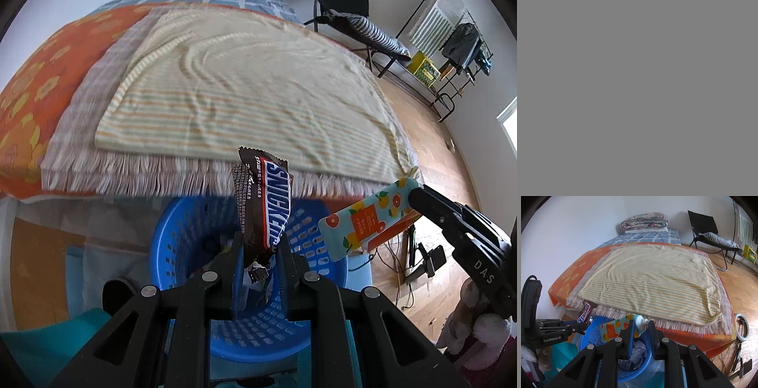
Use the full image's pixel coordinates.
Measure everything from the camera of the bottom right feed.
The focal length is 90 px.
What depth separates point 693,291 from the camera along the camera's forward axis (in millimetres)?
254

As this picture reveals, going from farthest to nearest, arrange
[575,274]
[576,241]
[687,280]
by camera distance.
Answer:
1. [576,241]
2. [575,274]
3. [687,280]

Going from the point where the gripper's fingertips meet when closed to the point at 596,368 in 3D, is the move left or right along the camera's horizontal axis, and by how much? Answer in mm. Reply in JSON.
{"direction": "left", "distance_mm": 35}

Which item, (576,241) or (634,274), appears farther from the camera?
(576,241)

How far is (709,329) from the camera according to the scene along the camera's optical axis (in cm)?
18.2

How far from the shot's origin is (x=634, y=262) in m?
0.396

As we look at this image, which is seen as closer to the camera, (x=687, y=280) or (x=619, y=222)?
(x=687, y=280)

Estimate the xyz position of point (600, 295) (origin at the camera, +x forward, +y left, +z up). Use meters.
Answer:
(0.294, 0.136, 0.011)

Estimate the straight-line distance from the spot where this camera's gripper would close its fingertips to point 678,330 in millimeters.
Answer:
122

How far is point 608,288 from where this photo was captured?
0.313 meters

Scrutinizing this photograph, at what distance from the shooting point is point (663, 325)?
0.212 meters

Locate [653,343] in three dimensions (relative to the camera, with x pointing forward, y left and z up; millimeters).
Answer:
(72, -12, -39)

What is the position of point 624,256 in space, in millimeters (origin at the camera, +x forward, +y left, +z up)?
(453, 86, 231)

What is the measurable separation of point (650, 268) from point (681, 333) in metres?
0.265

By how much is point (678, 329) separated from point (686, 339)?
0.147ft

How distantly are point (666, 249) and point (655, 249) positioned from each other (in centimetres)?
6.7

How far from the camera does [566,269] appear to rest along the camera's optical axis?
2.196ft

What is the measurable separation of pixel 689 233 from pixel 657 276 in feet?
5.802

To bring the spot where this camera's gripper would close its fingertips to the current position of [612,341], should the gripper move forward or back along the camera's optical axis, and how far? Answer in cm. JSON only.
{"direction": "back", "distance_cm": 5.7}

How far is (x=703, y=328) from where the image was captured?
18.9 cm

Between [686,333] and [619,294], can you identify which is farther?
[619,294]

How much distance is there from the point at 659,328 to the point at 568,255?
3.424 feet

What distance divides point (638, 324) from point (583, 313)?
136mm

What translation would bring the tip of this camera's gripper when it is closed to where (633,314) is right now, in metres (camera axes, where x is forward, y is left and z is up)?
(0.006, 0.011, 0.013)

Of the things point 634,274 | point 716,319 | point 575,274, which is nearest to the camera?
point 716,319

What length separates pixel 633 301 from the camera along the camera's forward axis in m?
0.262

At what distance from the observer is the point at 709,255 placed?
1103 mm
